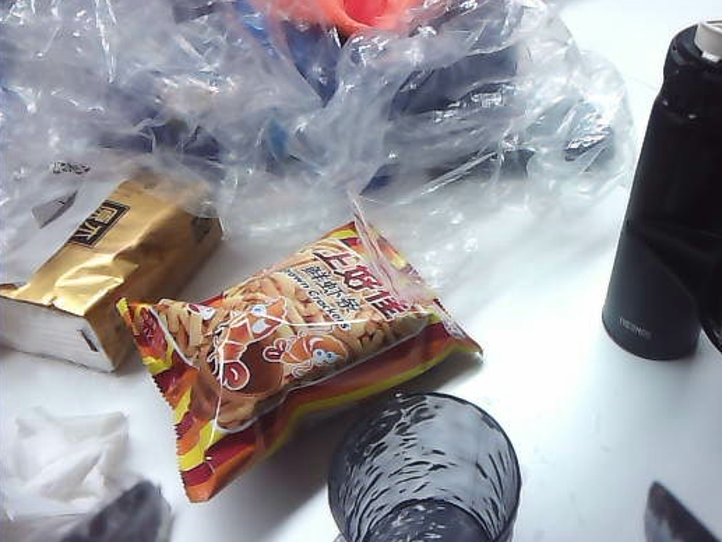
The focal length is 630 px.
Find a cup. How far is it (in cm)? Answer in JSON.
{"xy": [425, 489], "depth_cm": 31.9}
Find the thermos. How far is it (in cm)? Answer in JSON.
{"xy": [689, 182], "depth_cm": 32.0}
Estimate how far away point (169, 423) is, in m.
0.374
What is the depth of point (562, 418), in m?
0.382
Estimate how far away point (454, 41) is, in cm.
41.9
